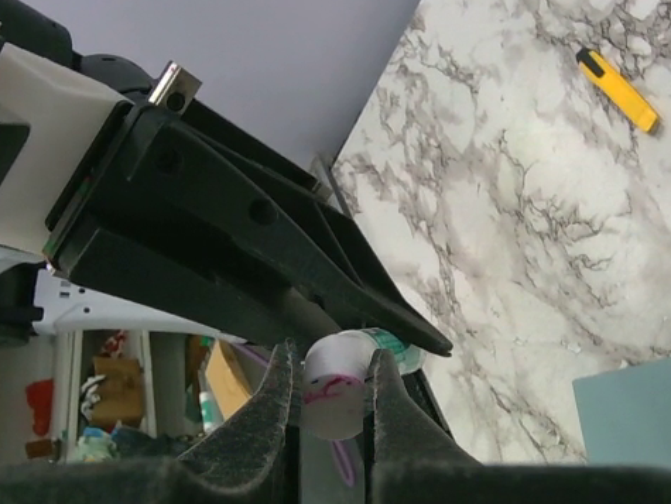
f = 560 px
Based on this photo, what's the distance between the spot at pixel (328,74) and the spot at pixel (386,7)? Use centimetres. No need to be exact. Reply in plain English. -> distance from the spot at pixel (328,74) to the spot at pixel (386,7) is roughly 11 centimetres
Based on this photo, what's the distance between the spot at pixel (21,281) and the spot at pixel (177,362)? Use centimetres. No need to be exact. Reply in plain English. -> distance from the spot at pixel (21,281) to the spot at pixel (177,362) is roughly 258 centimetres
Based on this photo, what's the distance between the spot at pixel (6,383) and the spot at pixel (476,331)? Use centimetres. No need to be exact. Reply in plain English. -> distance from the spot at pixel (6,383) to the spot at pixel (476,331) is roughly 248 centimetres
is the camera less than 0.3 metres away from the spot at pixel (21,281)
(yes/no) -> No.
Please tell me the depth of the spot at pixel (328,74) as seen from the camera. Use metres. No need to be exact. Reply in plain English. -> From the lens, the spot at pixel (328,74) is about 0.75 metres away.
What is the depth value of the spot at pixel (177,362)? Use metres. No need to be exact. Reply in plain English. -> Seen from the camera, the spot at pixel (177,362) lies at a depth of 2.95 metres.
